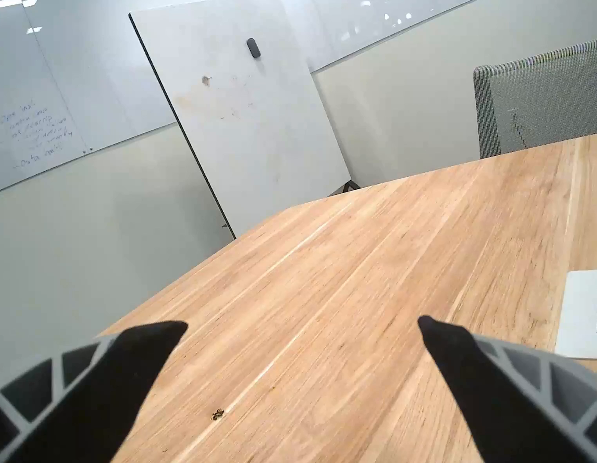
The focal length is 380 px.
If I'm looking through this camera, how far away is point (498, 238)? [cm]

47.1 centimeters, roughly.

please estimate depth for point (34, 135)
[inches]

Around 67.5 inches.

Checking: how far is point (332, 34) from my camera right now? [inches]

I'd estimate 104.8 inches.

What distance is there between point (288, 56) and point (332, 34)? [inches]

It comes to 14.6 inches.

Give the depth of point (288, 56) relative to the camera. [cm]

About 262.0 centimeters from the camera.

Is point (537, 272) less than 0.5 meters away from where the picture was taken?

yes

